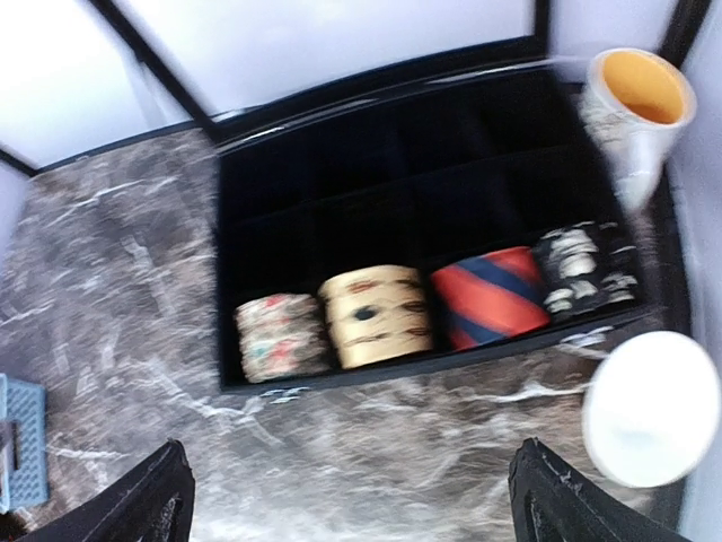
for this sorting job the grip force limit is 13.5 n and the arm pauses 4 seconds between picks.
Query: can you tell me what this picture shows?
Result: a black compartment box with four patterned rolled-up items along its front row sits on a dark marbled surface, with a mug, a white rounded object and part of a blue plastic item around it.
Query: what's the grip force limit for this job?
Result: the grip force limit is 13.5 n.
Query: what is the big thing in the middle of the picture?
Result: it's a black box divided into compartments.
Query: Is the spot at column 654, row 412 beyond where the jaws end up after a 3.8 centimetres advance along their pointing direction?
Result: Yes
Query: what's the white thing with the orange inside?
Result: it's a mug.
